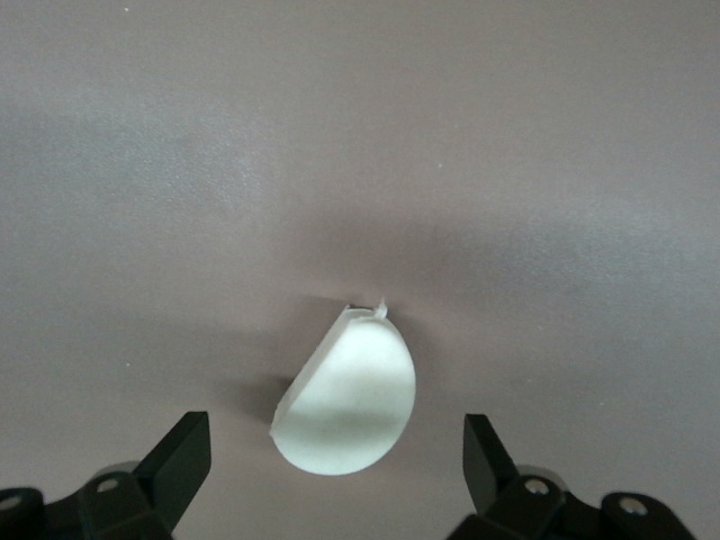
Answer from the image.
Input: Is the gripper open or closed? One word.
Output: Open
Input: How far is the spot at pixel (294, 80) from where the picture was taken in mm?
Output: 174 millimeters.
Input: Distance of the spot at pixel (266, 365) from camera < 110 millimeters?
Output: No.
Input: what is distance of the small pale half-moon bun near (345, 396) to the camera
I need it in mm.
Output: 157 millimeters.
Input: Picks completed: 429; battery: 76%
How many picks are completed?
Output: 429 picks
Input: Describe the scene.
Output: A single pale, rounded object with one flat, straight side rests on a plain, smooth grey surface. Two black gripper fingers reach in from the bottom corners, one on each side. Soft shadows and light reflections spread across the surface.
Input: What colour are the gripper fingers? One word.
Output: Black
